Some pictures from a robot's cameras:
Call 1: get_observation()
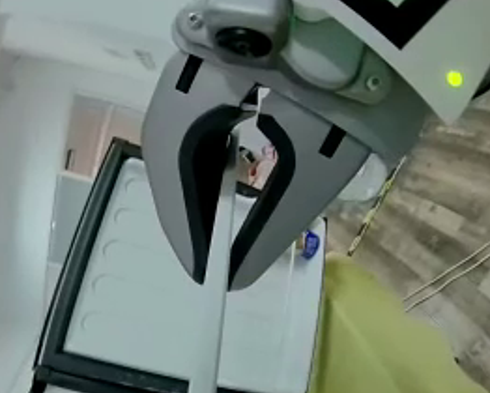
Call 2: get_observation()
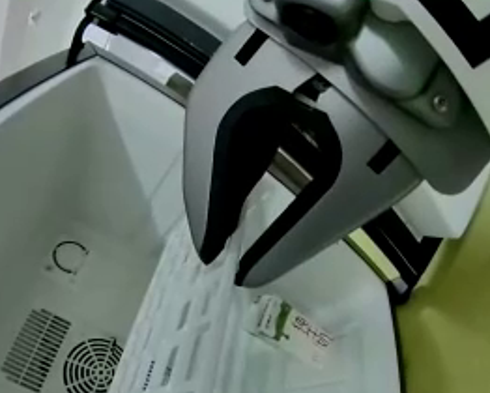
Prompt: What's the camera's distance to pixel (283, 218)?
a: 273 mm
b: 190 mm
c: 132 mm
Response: c

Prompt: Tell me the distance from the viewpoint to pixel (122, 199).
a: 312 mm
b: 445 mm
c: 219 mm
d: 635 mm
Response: a

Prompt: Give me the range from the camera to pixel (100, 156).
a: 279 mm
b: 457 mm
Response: a

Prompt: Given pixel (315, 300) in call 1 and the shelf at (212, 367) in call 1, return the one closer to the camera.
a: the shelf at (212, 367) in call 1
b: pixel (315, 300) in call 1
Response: a

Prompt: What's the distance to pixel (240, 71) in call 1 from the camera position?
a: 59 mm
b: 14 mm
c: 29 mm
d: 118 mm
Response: d

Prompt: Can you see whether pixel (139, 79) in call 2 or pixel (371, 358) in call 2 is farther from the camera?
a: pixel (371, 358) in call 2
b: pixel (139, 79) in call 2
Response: a

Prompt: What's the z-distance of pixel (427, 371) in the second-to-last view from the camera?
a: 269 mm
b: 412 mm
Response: b

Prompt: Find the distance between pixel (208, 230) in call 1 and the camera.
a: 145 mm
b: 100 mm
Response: a

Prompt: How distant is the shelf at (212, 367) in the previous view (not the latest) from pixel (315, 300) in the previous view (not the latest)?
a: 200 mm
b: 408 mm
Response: b

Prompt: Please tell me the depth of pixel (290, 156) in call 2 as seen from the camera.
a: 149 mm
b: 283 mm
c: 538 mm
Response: b

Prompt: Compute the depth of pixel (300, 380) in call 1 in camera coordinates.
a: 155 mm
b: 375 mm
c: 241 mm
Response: b

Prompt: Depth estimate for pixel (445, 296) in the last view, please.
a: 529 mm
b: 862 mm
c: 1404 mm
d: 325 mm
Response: d

